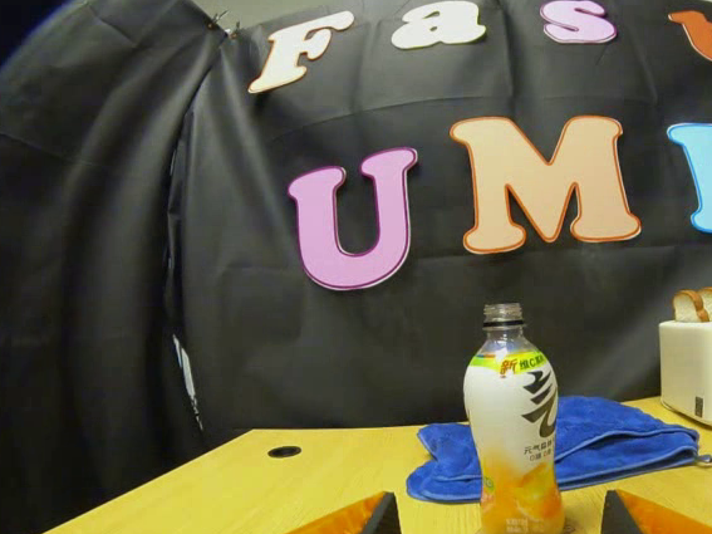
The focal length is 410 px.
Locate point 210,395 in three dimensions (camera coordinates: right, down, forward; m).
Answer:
(-0.323, 0.276, 0.768)

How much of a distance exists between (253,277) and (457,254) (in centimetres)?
42.7

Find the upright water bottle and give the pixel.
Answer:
(512, 429)

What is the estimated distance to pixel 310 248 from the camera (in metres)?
0.851

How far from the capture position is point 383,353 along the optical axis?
762 mm

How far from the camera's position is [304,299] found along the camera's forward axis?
0.839 meters

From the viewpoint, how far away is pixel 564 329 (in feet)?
2.174

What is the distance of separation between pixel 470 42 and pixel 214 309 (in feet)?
3.025

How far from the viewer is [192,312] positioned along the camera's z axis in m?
0.793

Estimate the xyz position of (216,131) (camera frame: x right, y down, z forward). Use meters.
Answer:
(-0.376, -0.382, 0.925)

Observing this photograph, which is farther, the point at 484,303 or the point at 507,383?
the point at 484,303

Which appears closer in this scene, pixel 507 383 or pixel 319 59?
pixel 507 383

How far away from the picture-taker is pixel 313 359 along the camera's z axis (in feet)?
2.621

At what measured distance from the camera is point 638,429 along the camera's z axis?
323 millimetres

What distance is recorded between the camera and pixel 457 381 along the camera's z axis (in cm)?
70.8

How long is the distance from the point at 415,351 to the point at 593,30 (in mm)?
1041

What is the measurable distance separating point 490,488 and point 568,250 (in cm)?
60.3
